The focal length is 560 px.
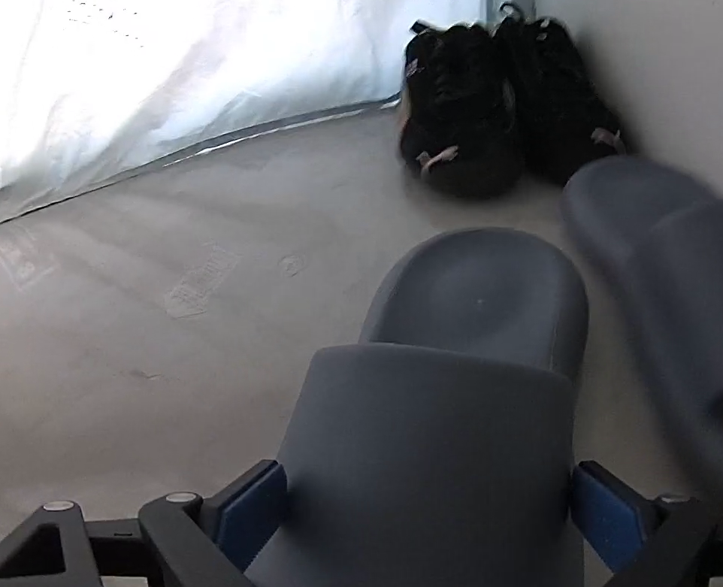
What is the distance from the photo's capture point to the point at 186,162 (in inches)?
20.59

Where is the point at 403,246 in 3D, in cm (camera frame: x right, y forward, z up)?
(2.4, 33.3, 2.8)

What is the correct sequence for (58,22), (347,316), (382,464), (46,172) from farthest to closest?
1. (46,172)
2. (58,22)
3. (347,316)
4. (382,464)

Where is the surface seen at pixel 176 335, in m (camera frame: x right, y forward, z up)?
(-0.105, 0.308, -0.022)

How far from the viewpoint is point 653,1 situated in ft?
0.989

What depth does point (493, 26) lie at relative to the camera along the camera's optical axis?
0.510 metres

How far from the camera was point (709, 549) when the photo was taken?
0.068 meters

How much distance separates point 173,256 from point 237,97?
242 mm

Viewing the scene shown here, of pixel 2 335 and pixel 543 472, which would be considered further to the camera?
pixel 2 335

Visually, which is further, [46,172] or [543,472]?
[46,172]

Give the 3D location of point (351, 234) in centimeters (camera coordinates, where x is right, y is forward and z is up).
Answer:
(-0.7, 35.7, 3.7)

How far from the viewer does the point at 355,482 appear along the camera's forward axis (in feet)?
0.378

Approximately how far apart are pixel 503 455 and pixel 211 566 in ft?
0.224

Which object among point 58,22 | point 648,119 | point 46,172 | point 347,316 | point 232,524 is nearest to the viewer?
point 232,524

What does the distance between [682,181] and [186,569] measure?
299mm

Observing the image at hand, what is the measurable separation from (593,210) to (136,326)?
0.869 feet

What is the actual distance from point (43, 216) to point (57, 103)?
13.0cm

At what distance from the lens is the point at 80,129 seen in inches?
21.67

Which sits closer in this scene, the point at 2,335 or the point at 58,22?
the point at 2,335

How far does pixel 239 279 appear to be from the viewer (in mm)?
339

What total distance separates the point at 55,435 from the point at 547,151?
34.4cm

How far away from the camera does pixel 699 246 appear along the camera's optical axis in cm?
17.3

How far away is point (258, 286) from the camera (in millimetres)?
330
